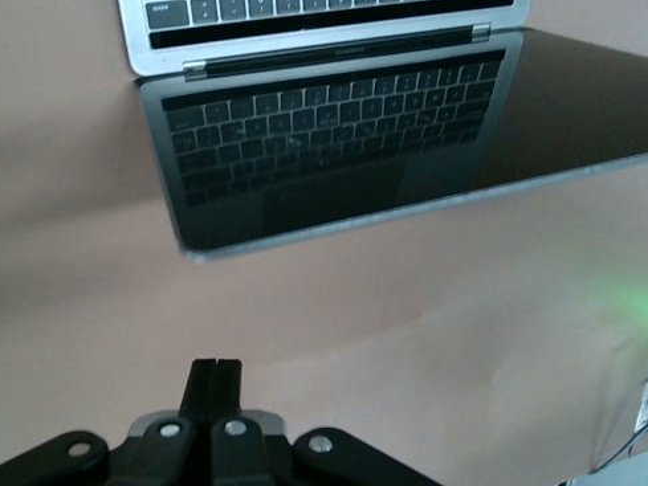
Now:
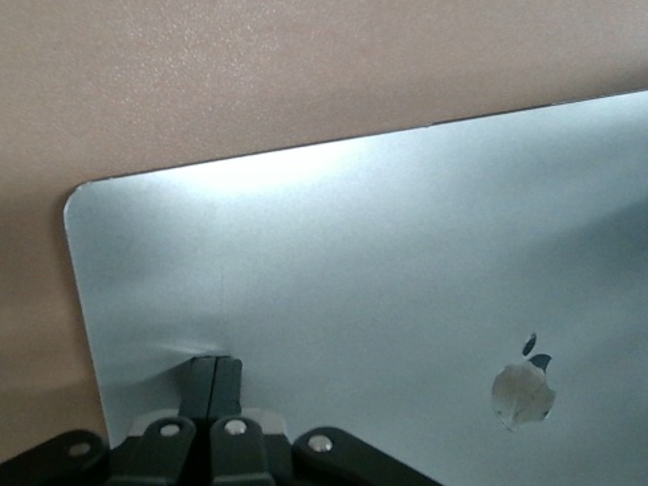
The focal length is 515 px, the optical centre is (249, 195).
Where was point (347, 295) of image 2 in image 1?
out of view
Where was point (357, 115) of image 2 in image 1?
out of view
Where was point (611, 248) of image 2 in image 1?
out of view
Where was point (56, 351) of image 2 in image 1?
out of view
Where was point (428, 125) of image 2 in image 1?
out of view
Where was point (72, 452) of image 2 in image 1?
on the gripper
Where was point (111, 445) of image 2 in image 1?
on the gripper
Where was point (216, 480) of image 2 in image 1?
on the gripper
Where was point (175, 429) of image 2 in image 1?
on the gripper
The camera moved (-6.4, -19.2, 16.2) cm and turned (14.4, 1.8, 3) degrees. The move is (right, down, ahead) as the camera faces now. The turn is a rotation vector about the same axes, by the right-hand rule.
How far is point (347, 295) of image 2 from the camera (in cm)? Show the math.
In image 1: out of view, so can't triangulate
Depth by eye ≈ 17.6 cm
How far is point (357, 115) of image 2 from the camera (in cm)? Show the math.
In image 1: out of view, so can't triangulate
Depth by eye ≈ 17.5 cm
